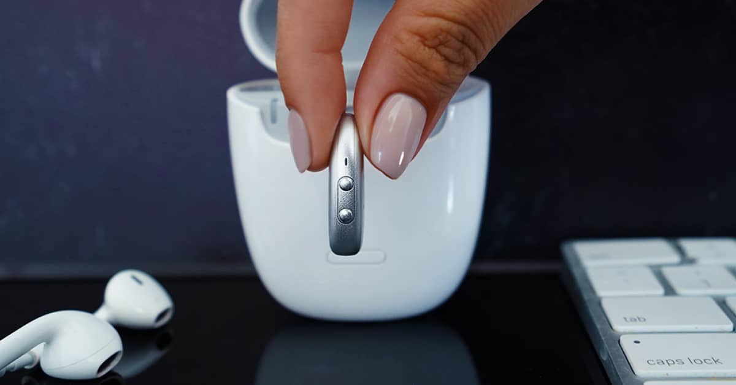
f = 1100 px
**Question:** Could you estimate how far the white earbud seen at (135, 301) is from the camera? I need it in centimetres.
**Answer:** around 24.8 centimetres

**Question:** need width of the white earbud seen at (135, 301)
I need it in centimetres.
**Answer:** around 1.6 centimetres

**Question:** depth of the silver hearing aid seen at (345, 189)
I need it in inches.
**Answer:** around 8.0 inches

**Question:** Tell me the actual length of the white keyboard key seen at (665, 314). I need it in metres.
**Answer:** around 0.027 metres

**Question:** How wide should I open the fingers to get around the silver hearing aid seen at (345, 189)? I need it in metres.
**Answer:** around 0.006 metres

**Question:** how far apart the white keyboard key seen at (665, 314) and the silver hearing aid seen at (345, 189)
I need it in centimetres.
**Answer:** around 8.1 centimetres

